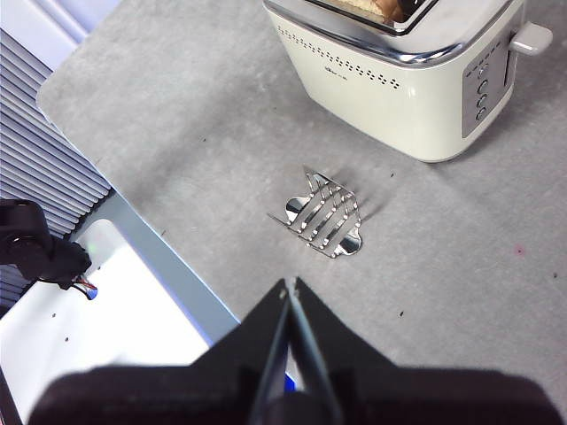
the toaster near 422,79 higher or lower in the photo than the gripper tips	Higher.
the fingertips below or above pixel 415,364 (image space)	Above.
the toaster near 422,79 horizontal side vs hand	Right.
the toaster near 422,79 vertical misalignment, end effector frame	Up by 54 mm.
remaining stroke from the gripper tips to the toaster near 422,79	245 mm.
